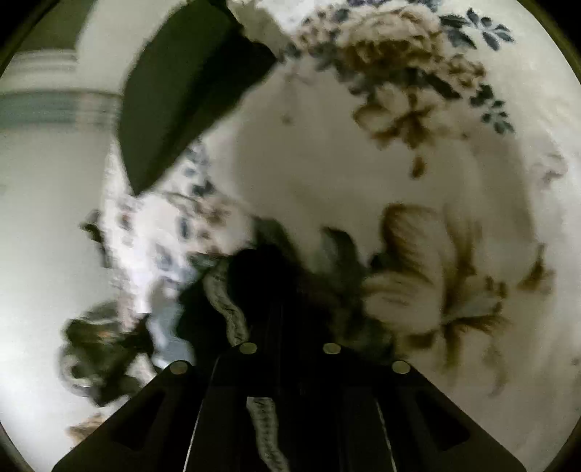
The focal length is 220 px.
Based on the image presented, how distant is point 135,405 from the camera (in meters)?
0.045

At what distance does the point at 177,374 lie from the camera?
2.45 inches

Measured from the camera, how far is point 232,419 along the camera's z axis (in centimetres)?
4.7

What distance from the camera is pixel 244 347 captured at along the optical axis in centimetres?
7.9

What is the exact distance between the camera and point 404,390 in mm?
55
